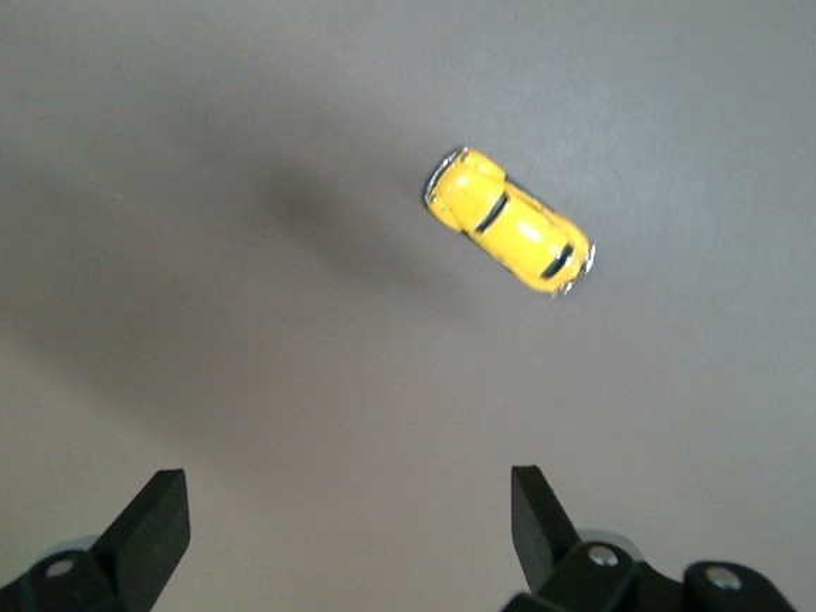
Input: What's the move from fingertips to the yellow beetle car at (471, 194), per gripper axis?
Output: I'd say 0.059 meters to the right, 0.087 meters up and 0.156 meters forward.
